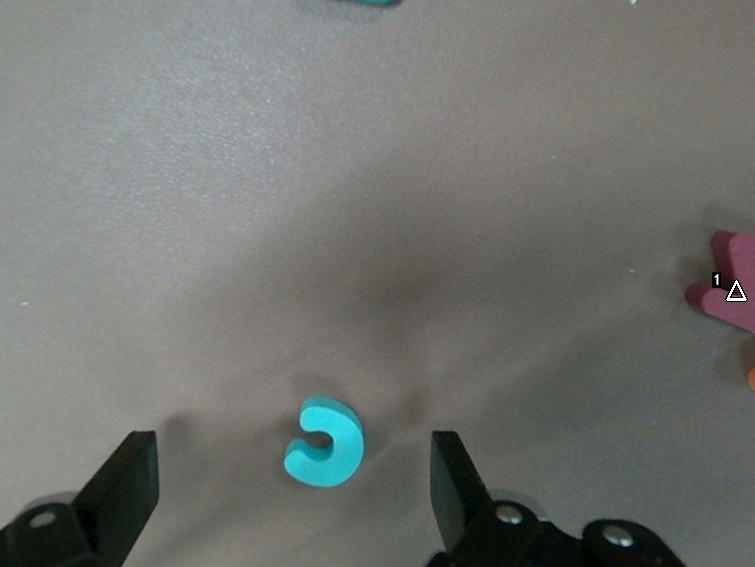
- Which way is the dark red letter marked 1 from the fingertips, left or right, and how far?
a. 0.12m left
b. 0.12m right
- b.
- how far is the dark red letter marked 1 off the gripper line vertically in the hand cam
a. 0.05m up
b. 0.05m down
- a.
